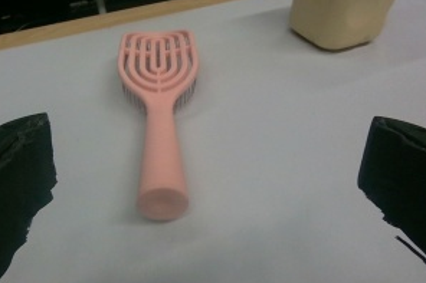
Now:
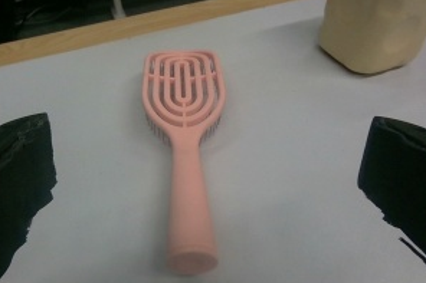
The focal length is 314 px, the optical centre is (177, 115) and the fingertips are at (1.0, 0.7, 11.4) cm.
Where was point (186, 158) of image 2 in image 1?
[159, 117]
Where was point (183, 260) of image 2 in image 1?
[154, 202]
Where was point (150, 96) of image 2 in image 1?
[126, 67]
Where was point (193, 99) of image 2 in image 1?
[167, 69]
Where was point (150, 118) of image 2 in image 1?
[126, 87]
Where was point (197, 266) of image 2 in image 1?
[169, 208]
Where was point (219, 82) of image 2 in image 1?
[192, 53]
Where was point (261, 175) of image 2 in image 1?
[234, 136]
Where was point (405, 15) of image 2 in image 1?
out of view
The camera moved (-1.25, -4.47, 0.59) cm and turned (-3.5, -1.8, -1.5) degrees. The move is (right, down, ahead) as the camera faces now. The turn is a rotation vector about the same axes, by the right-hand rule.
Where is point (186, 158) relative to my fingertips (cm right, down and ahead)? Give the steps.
In image 1: (159, 117)
Lens distortion: small
Corrected for the turn = (159, 117) rotated by (3.5, 1.8, 1.5) degrees = (169, 97)
Disparity in y = 97 − 158 = -61 px
Pixels from centre = 97 − 115 = -18 px
Depth = (focal length × move down − pixels from centre × move ahead) / disparity = (314 × (-4.47) − (-18) × 0.59) / (-61) = (-1403.58 − (-10.62)) / (-61) = -1392.96 / (-61) = 22.8 cm
Right of the camera = (x − centre x) × depth / focal length = (186 − 177) × 22.8 / 314 = 0.7 cm
Down from the camera = (y − centre y) × depth / focal length = (158 − 115) × 22.8 / 314 = 3.1 cm
From the fingertips = (right, down, depth) − fingertips = (0.7, 3.1, 22.8) − (1.0, 0.7, 11.4) = (-0.3, 2.4, 11.4) cm
Is that point where the fingertips would close? no
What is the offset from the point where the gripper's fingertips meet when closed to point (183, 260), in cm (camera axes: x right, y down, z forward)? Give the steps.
In image 1: (154, 202)
Lens distortion: small
Corrected for the turn = (154, 202) rotated by (3.5, 1.8, 1.5) degrees = (162, 181)
Disparity in y = 181 − 260 = -79 px
Pixels from centre = 181 − 115 = 66 px
Depth = (focal length × move down − pixels from centre × move ahead) / disparity = (314 × (-4.47) − 66 × 0.59) / (-79) = (-1403.58 − 38.94) / (-79) = -1442.52 / (-79) = 18.3 cm
Right of the camera = (x − centre x) × depth / focal length = (183 − 177) × 18.3 / 314 = 0.3 cm
Down from the camera = (y − centre y) × depth / focal length = (260 − 115) × 18.3 / 314 = 8.5 cm
From the fingertips = (right, down, depth) − fingertips = (0.3, 8.5, 18.3) − (1.0, 0.7, 11.4) = (-0.7, 7.8, 6.9) cm
Is that point where the fingertips would close? no
